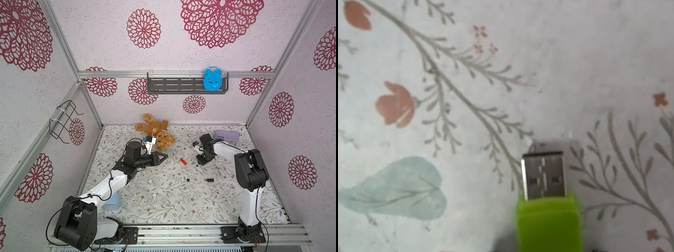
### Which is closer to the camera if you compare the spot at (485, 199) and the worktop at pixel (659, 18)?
the worktop at pixel (659, 18)

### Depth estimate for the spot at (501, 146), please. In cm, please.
~9.1 cm

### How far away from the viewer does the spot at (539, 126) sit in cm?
~8.8 cm

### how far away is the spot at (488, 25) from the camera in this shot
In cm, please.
~8.2 cm

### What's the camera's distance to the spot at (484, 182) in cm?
~9.5 cm

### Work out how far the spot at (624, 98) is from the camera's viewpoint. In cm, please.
~8.3 cm

